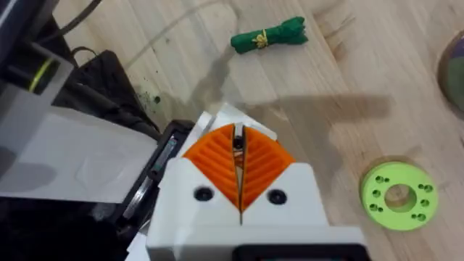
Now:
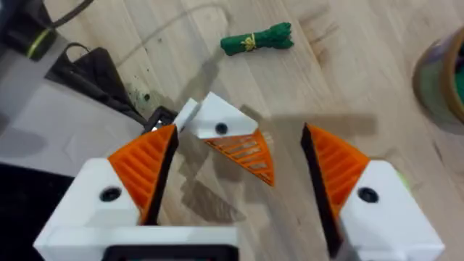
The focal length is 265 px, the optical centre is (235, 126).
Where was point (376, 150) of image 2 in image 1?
[399, 149]
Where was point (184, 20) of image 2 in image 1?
[191, 18]
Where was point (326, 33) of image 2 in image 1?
[342, 26]
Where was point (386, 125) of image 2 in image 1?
[409, 122]
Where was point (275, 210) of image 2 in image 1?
hidden
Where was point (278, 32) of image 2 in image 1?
[291, 28]
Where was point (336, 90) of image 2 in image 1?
[354, 87]
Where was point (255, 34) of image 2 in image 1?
[267, 30]
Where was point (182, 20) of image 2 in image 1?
[189, 18]
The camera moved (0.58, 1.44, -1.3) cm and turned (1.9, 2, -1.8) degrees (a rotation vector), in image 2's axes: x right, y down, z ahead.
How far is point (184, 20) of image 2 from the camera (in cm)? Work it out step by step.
Match in image 1: (191, 18)
Lens distortion: small
Corrected for the turn = (191, 18) rotated by (-1.9, -2, 1.8) degrees = (185, 26)
Parallax in y = 26 - 20 = 6 px, too small to triangulate
Depth by eye ≈ 41.7 cm
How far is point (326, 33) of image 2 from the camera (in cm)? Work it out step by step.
Match in image 1: (342, 26)
Lens distortion: small
Corrected for the turn = (342, 26) rotated by (-1.9, -2, 1.8) degrees = (333, 40)
Parallax in x = 333 - 326 = 7 px, too small to triangulate
Depth by eye ≈ 37.8 cm
